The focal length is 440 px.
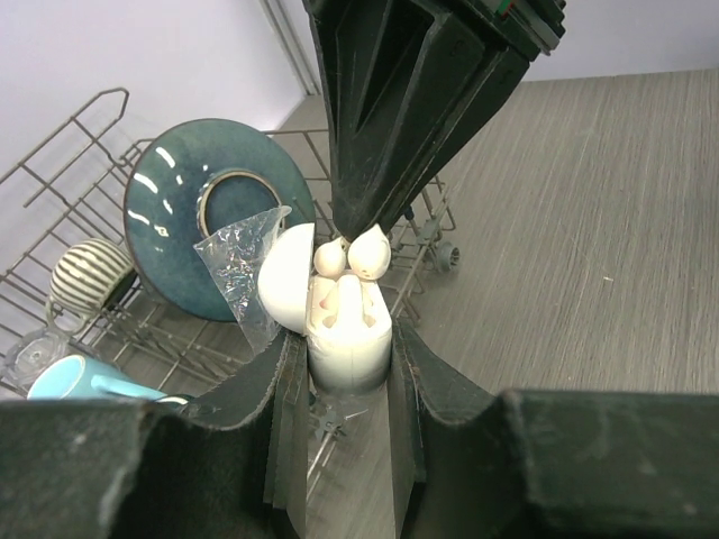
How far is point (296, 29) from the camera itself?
84.6cm

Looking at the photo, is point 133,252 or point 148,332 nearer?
point 133,252

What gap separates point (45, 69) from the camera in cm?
55.2

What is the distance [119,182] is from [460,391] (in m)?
0.69

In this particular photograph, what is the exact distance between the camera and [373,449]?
38.5 centimetres

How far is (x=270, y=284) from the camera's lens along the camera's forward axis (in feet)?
0.38

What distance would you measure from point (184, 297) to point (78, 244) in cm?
25.1

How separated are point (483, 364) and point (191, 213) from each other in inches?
11.87

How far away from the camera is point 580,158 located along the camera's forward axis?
1.722ft

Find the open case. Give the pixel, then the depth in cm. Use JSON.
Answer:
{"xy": [348, 358], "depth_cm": 11.2}

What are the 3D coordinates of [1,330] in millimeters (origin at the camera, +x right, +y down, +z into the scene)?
(-458, 75, 556)

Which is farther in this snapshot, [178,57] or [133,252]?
[178,57]

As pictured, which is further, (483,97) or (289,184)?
(289,184)

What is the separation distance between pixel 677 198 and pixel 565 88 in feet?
0.86

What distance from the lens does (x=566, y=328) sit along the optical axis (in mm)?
396

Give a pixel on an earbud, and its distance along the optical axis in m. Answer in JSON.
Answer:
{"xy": [370, 254], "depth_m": 0.149}

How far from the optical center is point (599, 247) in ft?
1.44

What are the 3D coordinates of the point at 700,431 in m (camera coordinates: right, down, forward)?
(0.025, 0.012, 0.033)

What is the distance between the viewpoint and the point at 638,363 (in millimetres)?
355
